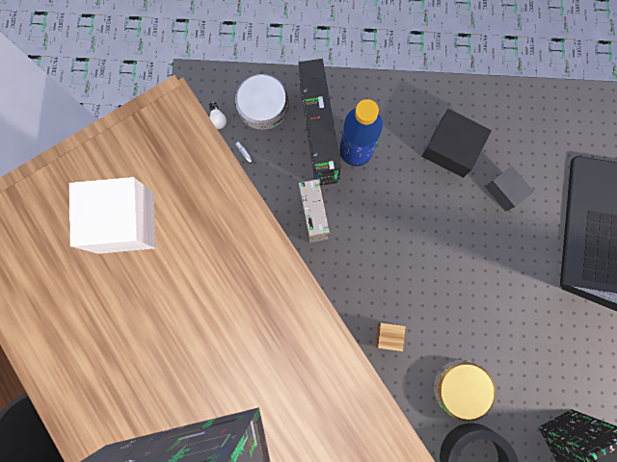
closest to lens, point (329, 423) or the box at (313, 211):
point (329, 423)
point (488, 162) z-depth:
0.83 m
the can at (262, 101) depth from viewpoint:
0.81 m
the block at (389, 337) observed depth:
0.75 m
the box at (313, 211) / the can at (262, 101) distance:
0.21 m
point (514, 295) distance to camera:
0.79 m
